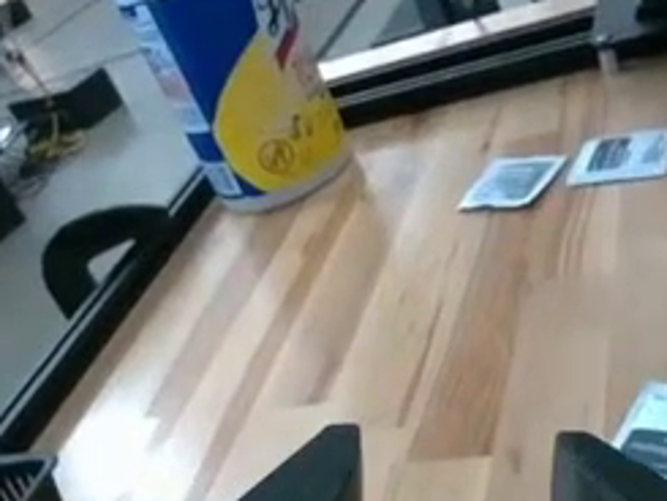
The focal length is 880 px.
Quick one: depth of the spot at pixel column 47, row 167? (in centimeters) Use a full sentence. The distance between the lens and the spot at pixel column 47, row 167 is 439.3 centimeters.
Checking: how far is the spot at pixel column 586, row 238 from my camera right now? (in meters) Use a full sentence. From the lens, the spot at pixel column 586, row 238 is about 0.463 meters away.
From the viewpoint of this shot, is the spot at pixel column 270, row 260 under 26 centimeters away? Nope.
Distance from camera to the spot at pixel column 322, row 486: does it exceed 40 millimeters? Yep.
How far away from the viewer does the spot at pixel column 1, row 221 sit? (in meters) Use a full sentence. From the viewpoint of this photo, the spot at pixel column 1, row 221 is 3.769 meters away.
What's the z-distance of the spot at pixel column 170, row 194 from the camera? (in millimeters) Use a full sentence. The range from the camera to the spot at pixel column 170, row 194 is 705 millimeters.
